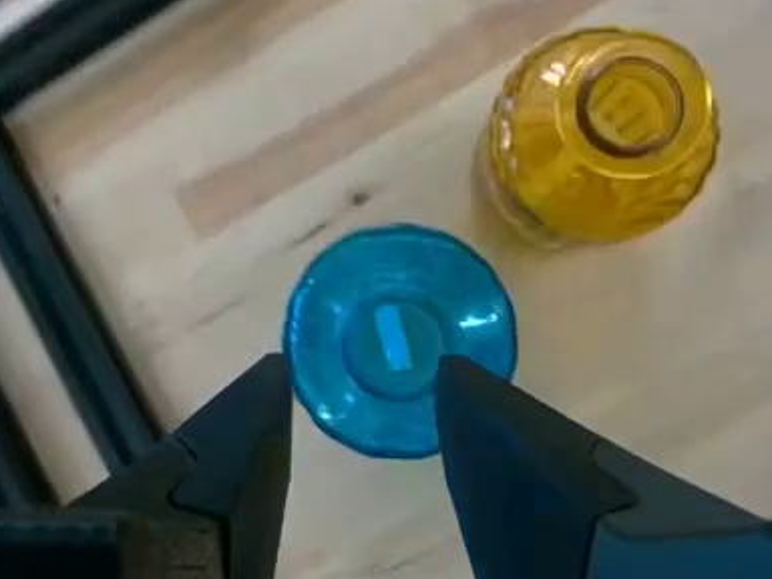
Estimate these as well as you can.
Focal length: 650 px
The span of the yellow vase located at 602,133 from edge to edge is 0.059 m.
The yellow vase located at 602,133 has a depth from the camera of 0.160 m.
